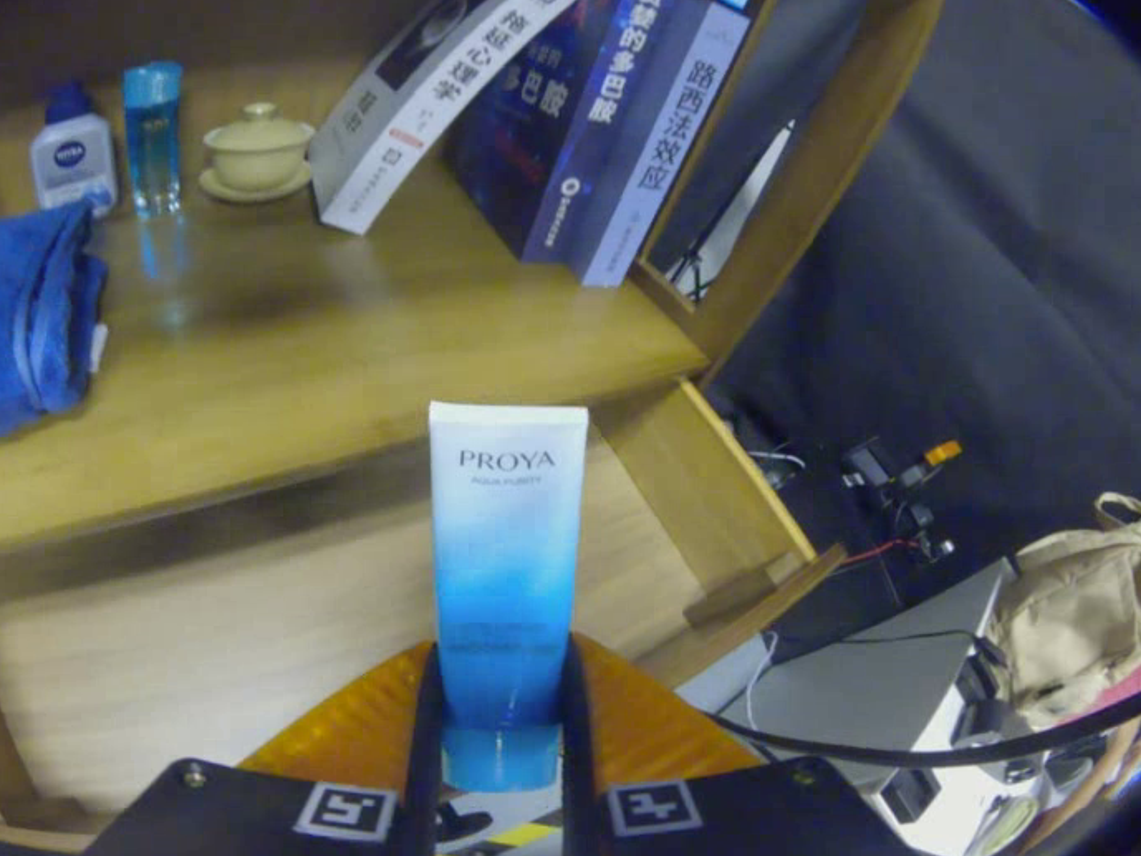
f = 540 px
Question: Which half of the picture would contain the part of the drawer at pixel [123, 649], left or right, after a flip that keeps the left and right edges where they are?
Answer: left

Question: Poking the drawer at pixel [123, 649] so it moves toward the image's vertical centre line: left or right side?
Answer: left

